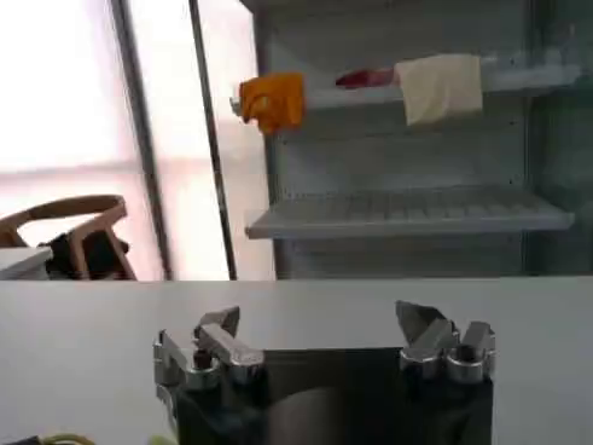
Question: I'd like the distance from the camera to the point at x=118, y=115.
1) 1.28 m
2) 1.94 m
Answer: 2

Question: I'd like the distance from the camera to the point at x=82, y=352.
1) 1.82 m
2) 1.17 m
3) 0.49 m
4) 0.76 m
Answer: 3

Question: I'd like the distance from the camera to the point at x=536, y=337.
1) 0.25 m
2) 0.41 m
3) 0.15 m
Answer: 2

